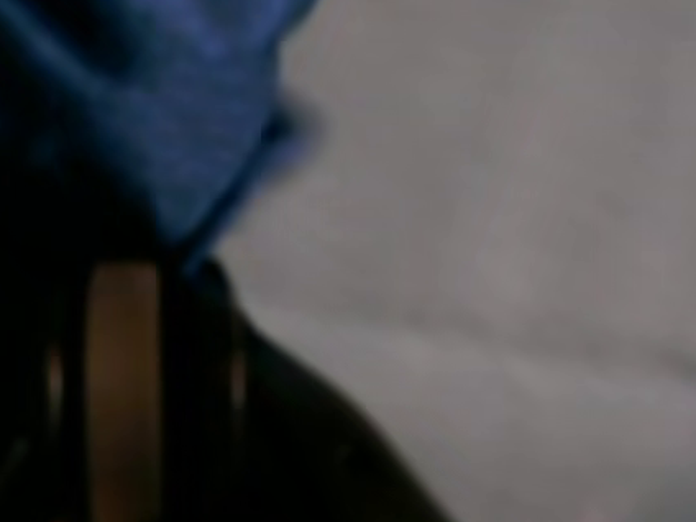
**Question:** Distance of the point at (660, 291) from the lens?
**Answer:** roughly 0.261m

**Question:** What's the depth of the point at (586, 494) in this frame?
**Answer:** roughly 0.249m

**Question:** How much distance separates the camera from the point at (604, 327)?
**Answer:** roughly 0.253m

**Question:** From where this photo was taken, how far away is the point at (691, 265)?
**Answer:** roughly 0.265m

